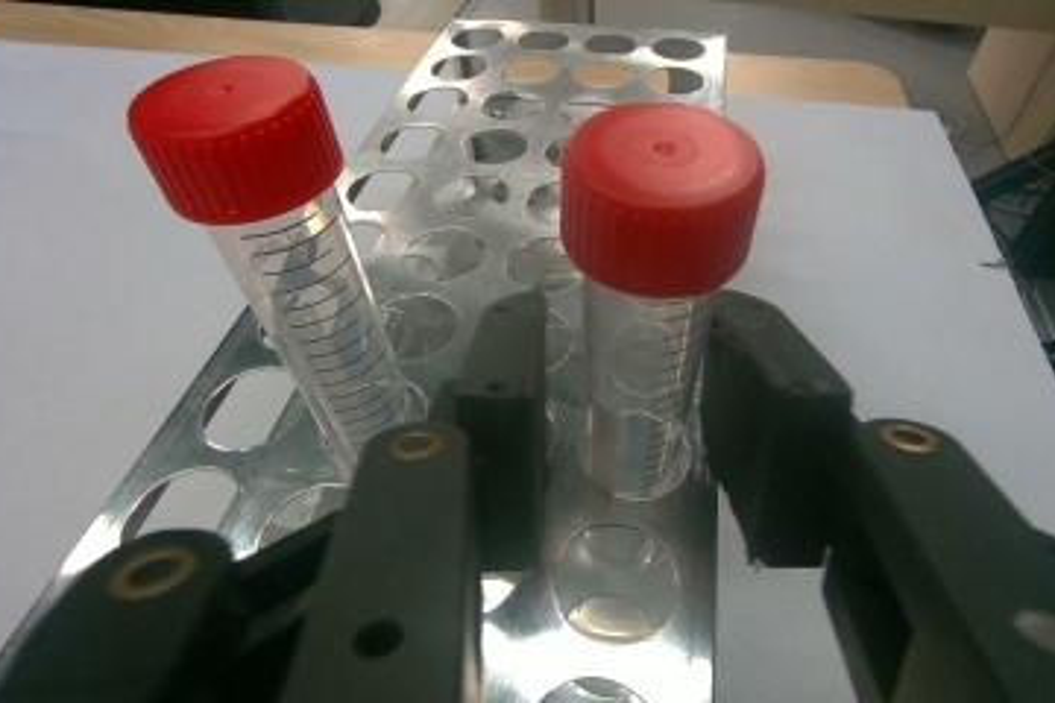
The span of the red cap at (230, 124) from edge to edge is 2.0 centimeters.
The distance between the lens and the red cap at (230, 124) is 6.8 centimeters.
